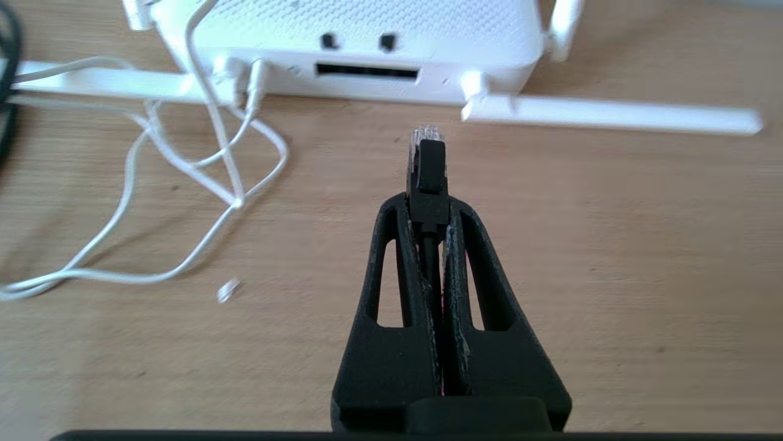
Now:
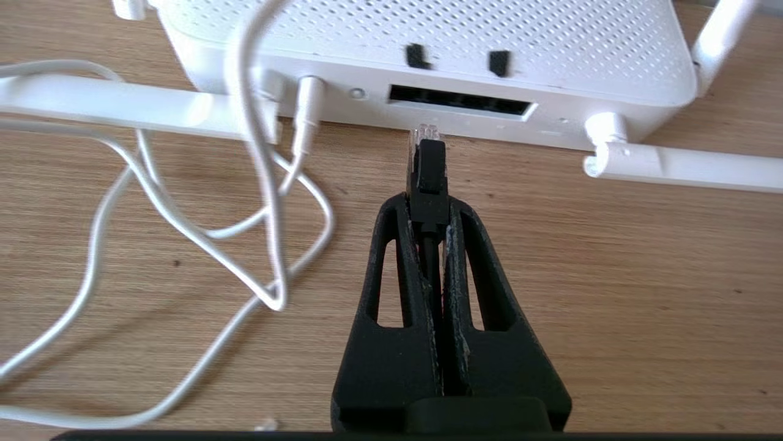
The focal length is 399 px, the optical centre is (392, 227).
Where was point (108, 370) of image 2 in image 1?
[134, 253]
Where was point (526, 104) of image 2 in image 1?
[415, 72]
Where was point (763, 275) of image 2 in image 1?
[602, 189]
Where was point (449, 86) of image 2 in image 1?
[357, 62]
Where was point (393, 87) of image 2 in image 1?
[318, 65]
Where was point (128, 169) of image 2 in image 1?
[146, 131]
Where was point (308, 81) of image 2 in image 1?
[258, 62]
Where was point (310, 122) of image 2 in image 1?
[259, 89]
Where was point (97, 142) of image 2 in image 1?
[123, 115]
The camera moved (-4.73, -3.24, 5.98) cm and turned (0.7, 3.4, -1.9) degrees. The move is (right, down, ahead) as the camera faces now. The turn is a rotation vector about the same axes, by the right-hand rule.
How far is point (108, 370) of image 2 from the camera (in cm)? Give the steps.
In image 1: (134, 253)
Lens distortion: small
Without the rotation = (134, 253) rotated by (-0.7, -3.4, 1.9) degrees = (98, 250)
Parallax in y = 250 − 370 = -120 px
Pixels from centre = 250 − 227 = 23 px
Depth = (focal length × move down − pixels from centre × move ahead) ÷ parallax = (399 × (-3.24) − 23 × 5.98) ÷ (-120) = (-1292.76 − 137.54) ÷ (-120) = -1430.3 ÷ (-120) = 11.9 cm
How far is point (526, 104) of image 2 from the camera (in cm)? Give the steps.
In image 1: (415, 72)
Lens distortion: small
Without the rotation = (415, 72) rotated by (-0.7, -3.4, 1.9) degrees = (396, 78)
Parallax in x = 396 − 526 = -130 px
Pixels from centre = 396 − 392 = 4 px
Depth = (focal length × move right − pixels from centre × move ahead) ÷ parallax = (399 × (-4.73) − 4 × 5.98) ÷ (-130) = (-1887.27 − 23.92) ÷ (-130) = -1911.19 ÷ (-130) = 14.7 cm
